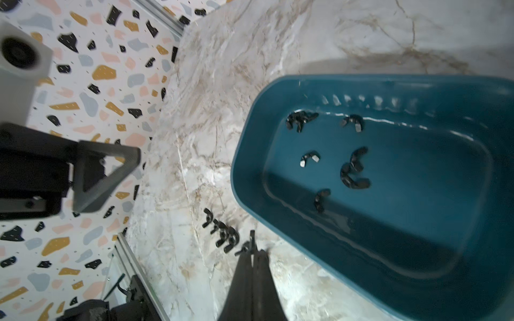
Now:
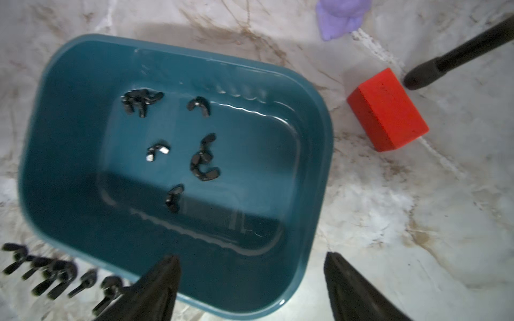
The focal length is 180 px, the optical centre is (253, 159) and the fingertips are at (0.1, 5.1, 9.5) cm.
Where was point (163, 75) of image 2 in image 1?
[321, 98]
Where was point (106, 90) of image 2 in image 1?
[277, 113]
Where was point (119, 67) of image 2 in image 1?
[291, 96]
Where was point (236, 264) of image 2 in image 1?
[389, 278]
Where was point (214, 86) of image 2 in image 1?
[371, 104]
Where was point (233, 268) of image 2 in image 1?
[386, 282]
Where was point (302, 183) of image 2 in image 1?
[495, 210]
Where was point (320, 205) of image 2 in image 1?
out of view
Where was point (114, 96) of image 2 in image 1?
[281, 117]
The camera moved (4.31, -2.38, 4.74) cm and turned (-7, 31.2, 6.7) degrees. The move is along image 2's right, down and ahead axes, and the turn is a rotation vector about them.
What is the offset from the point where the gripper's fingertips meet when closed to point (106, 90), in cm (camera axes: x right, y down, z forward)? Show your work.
Same point in image 1: (277, 113)
Lens distortion: small
Without the rotation = (277, 113) rotated by (7, -31.2, -6.7) degrees = (165, 86)
Shift in x = 165 − 106 = 59 px
Pixels from centre = 165 − 253 = -88 px
Depth = (focal length × move right − pixels from centre × move ahead) ÷ shift = (180 × 4.31 − (-88) × 4.74) ÷ 59 = (775.8 − (-417.12)) ÷ 59 = 1192.92 ÷ 59 = 20.2 cm
Right of the camera ≈ -16.4 cm
Down from the camera ≈ -7.3 cm
Offset = (right, down, depth) − fingertips = (-16.4, -7.3, 20.2) − (0.1, 5.1, 9.5) = (-16.5, -12.4, 10.7) cm
Between the fingers? no
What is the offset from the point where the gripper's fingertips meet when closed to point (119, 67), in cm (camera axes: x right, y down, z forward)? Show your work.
Same point in image 1: (291, 96)
Lens distortion: small
Without the rotation = (291, 96) rotated by (7, -31.2, -6.7) degrees = (179, 67)
Shift in x = 179 − 119 = 60 px
Pixels from centre = 179 − 253 = -74 px
Depth = (focal length × move right − pixels from centre × move ahead) ÷ shift = (180 × 4.31 − (-74) × 4.74) ÷ 60 = (775.8 − (-350.76)) ÷ 60 = 1126.56 ÷ 60 = 18.8 cm
Right of the camera ≈ -14.0 cm
Down from the camera ≈ -8.9 cm
Offset = (right, down, depth) − fingertips = (-14.0, -8.9, 18.8) − (0.1, 5.1, 9.5) = (-14.1, -14.0, 9.3) cm
Between the fingers? no
